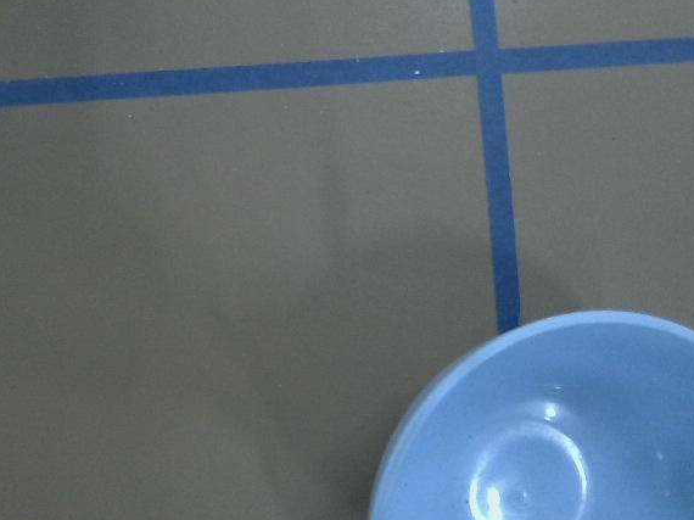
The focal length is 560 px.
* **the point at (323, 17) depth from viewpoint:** 22 centimetres
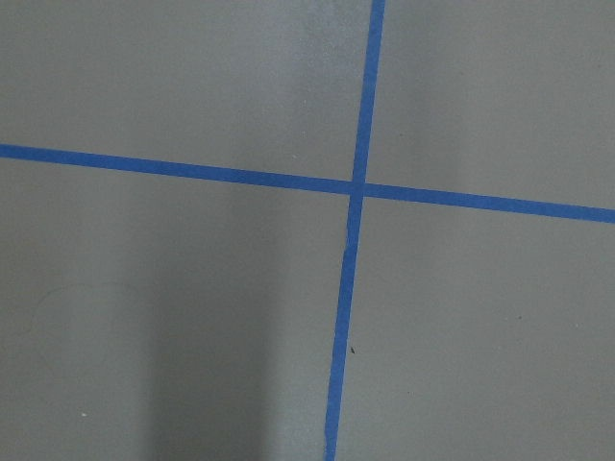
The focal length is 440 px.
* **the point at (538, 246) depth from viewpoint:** 33 centimetres
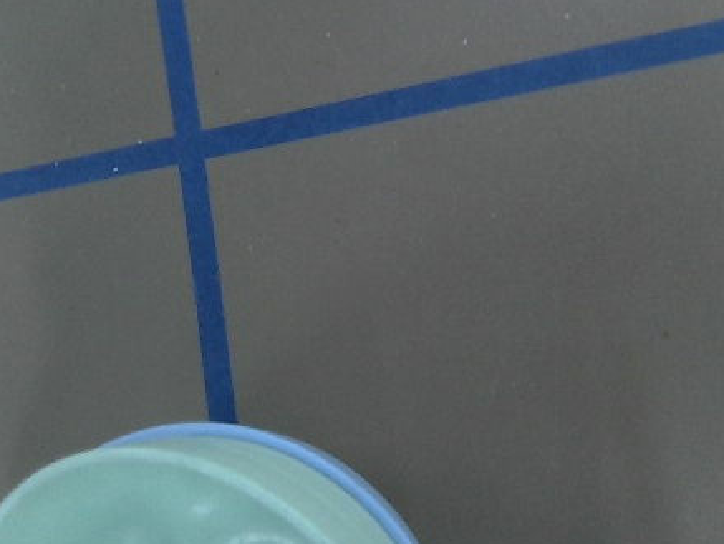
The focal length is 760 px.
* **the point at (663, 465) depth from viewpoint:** 23 centimetres
